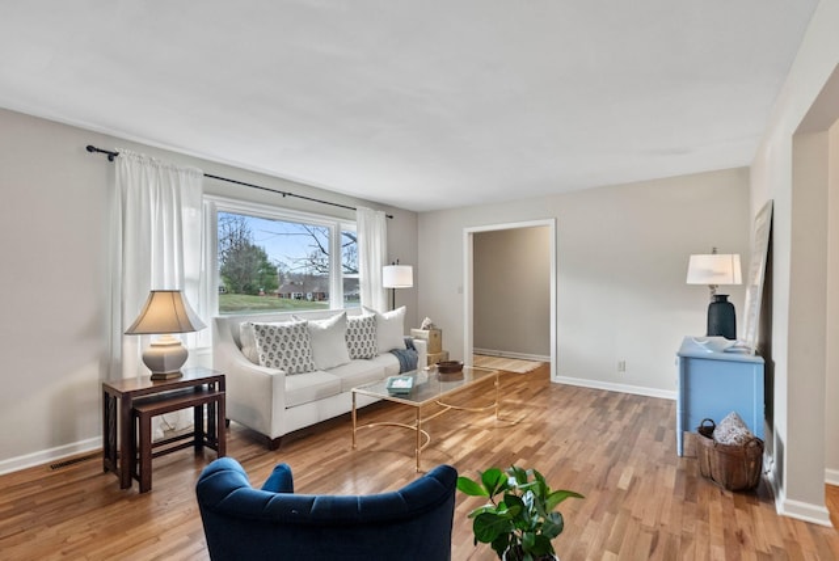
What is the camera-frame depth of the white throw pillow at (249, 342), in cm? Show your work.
Edges: (246, 321), (254, 363)
Actual size across the view ≈ 36.5 cm
Size in pixels = sqrt((254 - 246)^2 + (363 - 321)^2) = 43 px
Focal length ≈ 410 px
Depth = focal length * actual size / size in pixels = 410 * 36.5 / 43 = 348.0 cm
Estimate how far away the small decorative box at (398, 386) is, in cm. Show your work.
Edges: (386, 385), (414, 385)
Actual size across the view ≈ 21.3 cm
Size in pixels = 414 - 386 = 28 px
Depth = focal length * actual size / size in pixels = 410 * 21.3 / 28 = 311.9 cm
